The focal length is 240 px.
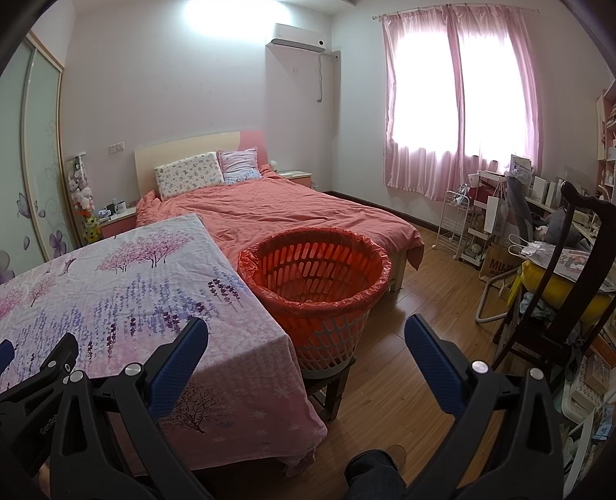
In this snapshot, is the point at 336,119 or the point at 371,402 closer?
the point at 371,402

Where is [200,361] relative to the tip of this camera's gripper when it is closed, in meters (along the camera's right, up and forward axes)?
(-0.114, -0.080, 0.082)

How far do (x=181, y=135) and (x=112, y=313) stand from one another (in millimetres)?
2369

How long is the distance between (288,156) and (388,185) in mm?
1285

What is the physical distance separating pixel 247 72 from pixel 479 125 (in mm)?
2487

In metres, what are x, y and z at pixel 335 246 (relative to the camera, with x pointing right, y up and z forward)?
(0.062, 0.010, 0.540)

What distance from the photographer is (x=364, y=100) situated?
2.515 metres

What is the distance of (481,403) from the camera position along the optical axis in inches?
1.75

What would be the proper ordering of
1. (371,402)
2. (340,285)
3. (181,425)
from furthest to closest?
(371,402)
(340,285)
(181,425)

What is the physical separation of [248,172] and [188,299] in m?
2.240

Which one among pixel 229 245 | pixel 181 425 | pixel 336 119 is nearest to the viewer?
pixel 181 425

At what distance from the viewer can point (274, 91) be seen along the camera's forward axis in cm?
237.7

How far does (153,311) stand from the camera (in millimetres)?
278

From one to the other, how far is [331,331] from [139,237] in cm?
53.3

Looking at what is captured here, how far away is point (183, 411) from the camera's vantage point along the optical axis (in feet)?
0.638

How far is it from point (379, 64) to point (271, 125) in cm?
156.9

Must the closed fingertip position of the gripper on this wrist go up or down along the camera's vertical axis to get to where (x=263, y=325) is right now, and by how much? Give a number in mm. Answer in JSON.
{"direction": "down", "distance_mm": 51}

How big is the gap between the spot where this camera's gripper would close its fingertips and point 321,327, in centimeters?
22.2

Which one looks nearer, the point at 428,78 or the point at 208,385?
the point at 208,385

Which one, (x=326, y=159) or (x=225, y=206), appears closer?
(x=225, y=206)

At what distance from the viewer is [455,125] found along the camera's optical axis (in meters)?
1.696

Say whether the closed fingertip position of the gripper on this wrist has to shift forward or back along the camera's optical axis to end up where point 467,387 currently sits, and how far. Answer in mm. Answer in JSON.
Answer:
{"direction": "back", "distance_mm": 73}

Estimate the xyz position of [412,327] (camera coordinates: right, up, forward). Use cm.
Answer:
(4.8, -3.5, 9.8)

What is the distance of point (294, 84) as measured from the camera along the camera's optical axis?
2481mm

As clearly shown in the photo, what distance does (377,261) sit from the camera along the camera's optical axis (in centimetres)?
43.1

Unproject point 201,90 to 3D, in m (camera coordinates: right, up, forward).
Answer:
(-1.129, 1.686, 1.894)

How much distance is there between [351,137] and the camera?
2.879 m
